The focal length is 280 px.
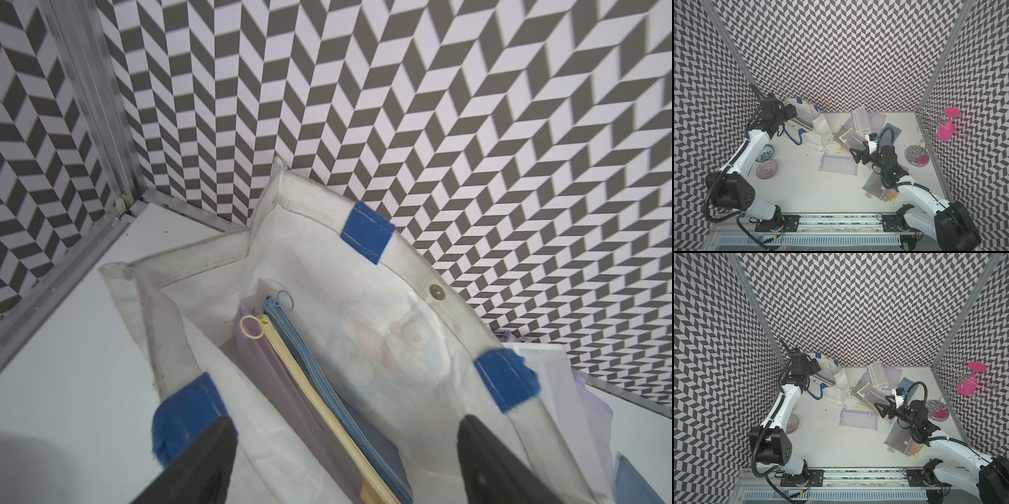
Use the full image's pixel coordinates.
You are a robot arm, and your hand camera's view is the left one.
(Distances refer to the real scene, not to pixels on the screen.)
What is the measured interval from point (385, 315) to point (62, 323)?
371 mm

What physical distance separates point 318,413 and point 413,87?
29.8cm

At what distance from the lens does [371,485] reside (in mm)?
229

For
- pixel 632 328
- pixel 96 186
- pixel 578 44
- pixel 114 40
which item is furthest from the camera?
pixel 632 328

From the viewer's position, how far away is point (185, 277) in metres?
0.177

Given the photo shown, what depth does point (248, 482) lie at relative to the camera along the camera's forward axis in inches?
5.55

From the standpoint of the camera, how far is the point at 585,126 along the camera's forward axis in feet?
0.911

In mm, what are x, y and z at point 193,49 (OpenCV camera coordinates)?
(-146, -194, 289)

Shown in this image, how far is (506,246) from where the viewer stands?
1.297 ft

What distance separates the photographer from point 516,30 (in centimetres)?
23.8

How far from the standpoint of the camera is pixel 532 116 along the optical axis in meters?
0.279

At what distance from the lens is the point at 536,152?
303 mm

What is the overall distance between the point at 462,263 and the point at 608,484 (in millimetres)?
405

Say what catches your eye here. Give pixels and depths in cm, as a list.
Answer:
- canvas bag [365,279]: 24.8 cm

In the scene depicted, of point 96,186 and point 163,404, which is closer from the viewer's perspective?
point 163,404

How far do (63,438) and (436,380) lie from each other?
364 mm

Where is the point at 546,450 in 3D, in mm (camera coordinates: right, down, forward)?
(131, 116, 177)

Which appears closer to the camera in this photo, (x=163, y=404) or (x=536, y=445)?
(x=163, y=404)
